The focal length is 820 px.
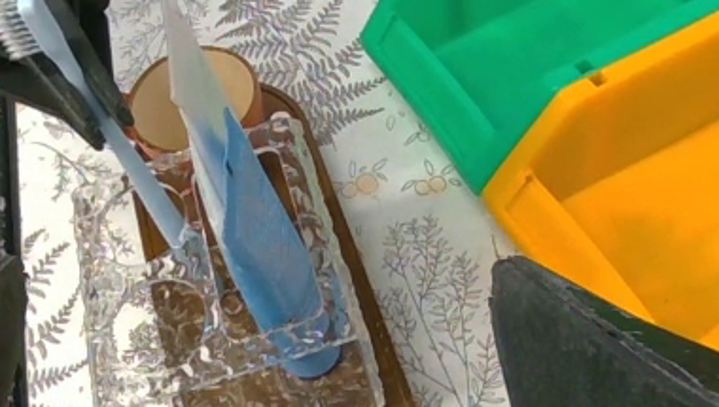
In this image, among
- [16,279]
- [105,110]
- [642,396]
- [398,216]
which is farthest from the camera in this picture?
[398,216]

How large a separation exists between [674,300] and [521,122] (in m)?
0.105

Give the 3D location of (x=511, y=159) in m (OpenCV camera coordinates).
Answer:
(0.067, -0.020, 0.378)

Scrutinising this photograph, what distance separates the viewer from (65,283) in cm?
43.0

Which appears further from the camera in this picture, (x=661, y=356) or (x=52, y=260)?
(x=52, y=260)

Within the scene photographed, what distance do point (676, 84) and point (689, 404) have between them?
12.67 inches

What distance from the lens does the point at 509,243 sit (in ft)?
1.349

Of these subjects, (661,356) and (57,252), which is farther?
(57,252)

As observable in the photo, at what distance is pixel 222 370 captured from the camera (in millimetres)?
279

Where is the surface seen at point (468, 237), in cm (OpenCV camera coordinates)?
(5.2, 1.6, 41.6)

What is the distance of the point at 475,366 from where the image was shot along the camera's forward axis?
0.381 m

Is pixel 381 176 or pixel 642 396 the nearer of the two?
pixel 642 396

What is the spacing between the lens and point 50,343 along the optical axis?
41.2 centimetres

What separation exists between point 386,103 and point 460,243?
0.098 metres

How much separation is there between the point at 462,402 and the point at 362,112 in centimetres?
17.2

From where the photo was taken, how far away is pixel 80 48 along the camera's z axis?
259 millimetres

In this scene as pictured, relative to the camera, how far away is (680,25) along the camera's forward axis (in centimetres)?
36.7

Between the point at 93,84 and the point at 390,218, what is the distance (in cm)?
20.1

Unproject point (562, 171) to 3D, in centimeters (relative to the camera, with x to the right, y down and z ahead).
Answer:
(9.3, -1.5, 39.3)

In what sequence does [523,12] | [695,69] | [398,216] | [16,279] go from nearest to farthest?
[16,279] < [695,69] < [398,216] < [523,12]

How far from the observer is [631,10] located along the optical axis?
0.474 meters

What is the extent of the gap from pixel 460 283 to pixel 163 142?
0.156 m

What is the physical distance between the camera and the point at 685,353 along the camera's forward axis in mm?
103
